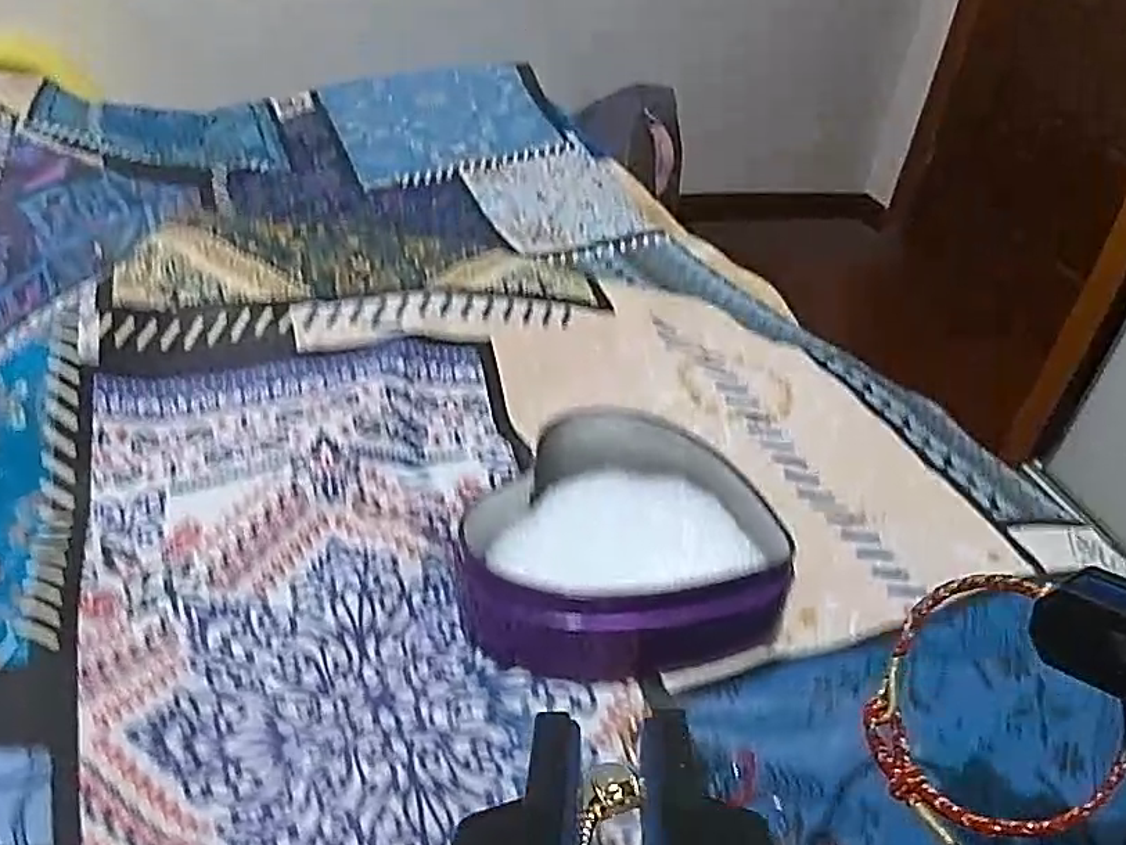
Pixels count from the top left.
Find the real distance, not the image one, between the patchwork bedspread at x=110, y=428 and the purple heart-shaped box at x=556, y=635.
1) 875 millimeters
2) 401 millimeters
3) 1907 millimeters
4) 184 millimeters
4

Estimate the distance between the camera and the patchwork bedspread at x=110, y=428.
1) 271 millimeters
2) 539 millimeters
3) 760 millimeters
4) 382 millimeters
1

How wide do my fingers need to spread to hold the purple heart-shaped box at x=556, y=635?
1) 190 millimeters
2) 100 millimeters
2

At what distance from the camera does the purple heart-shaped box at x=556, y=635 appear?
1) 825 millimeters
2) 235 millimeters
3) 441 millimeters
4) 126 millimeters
2

